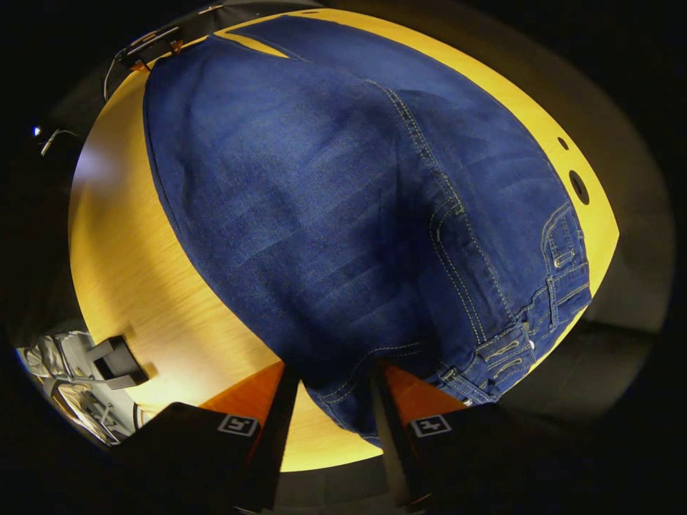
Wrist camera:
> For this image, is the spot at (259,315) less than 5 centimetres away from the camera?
no
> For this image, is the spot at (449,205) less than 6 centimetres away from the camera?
no
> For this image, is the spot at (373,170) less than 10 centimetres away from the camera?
no
